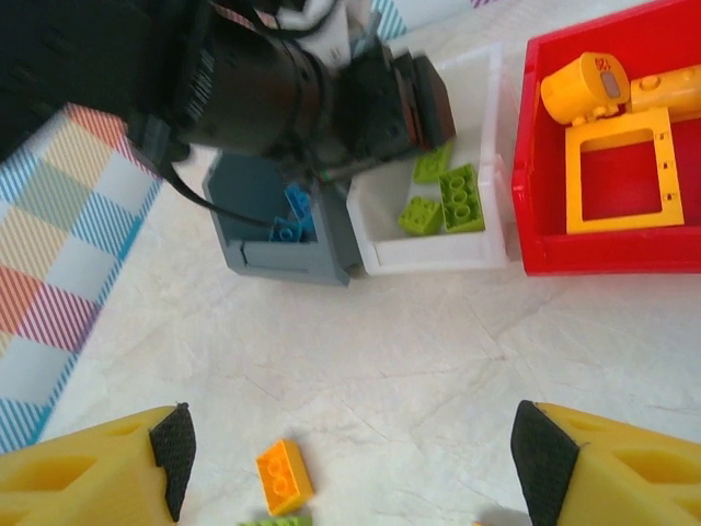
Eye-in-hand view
viewer distance to the spot at x=597, y=25: 30.3 cm
real distance the spot at x=636, y=370 to the spot at x=144, y=324: 56.3 cm
camera depth of the spot at x=636, y=370: 26.4 cm
shallower of the spot at x=486, y=250 and the spot at x=47, y=100: The spot at x=47, y=100
the spot at x=47, y=100–the spot at x=486, y=250 distance: 26.9 cm
farther from viewpoint the spot at x=491, y=331 vs the spot at x=244, y=122: The spot at x=491, y=331
depth of the spot at x=144, y=324: 59.1 cm
